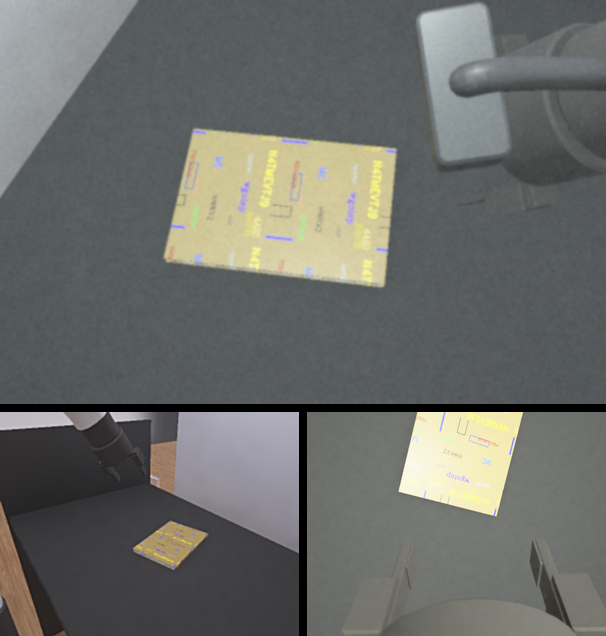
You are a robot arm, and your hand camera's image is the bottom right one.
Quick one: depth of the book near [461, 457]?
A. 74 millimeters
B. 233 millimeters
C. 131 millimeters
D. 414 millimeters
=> D. 414 millimeters
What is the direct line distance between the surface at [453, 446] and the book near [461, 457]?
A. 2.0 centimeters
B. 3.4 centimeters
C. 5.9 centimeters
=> A. 2.0 centimeters
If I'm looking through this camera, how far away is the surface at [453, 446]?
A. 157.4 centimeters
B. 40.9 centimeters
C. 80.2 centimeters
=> B. 40.9 centimeters
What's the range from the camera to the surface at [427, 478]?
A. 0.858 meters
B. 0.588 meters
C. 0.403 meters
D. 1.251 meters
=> C. 0.403 meters
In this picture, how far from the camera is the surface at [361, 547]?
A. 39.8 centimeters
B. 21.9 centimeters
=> A. 39.8 centimeters
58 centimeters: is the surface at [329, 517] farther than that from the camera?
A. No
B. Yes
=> A. No
